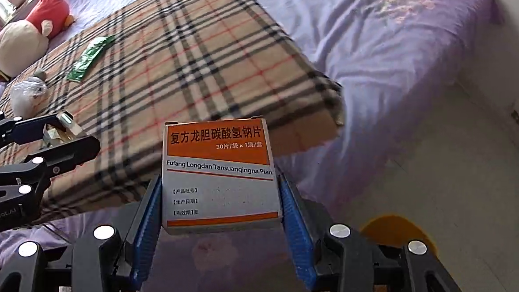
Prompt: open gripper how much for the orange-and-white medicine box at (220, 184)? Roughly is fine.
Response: About 5 centimetres

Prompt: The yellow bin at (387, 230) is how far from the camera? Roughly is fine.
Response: About 47 centimetres

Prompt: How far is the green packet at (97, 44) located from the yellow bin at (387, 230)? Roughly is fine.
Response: About 67 centimetres

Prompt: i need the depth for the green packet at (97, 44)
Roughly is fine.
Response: About 38 centimetres

